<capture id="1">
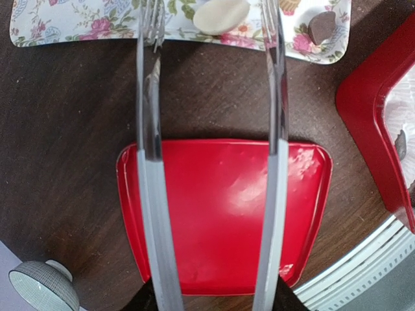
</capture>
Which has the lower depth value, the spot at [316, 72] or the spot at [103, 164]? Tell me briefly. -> The spot at [316, 72] sits closer.
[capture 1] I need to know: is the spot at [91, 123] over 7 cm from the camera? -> Yes.
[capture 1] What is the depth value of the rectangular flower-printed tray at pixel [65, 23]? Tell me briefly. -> 13.2 cm from the camera.
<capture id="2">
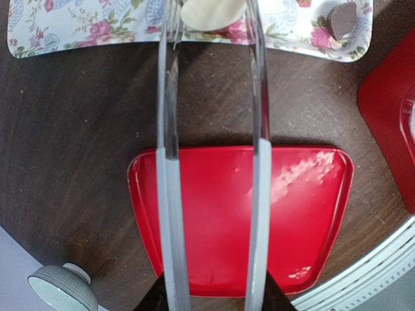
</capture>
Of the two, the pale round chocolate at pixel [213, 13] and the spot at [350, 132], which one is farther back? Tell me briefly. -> The spot at [350, 132], by depth.
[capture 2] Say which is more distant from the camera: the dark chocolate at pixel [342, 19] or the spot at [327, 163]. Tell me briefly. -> The spot at [327, 163] is deeper.
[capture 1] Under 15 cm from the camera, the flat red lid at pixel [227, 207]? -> No.
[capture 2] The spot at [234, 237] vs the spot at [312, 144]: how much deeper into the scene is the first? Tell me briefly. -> Approximately 4.1 cm.
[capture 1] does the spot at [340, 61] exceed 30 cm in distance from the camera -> No.
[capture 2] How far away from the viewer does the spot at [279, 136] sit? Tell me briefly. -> About 15.8 cm.
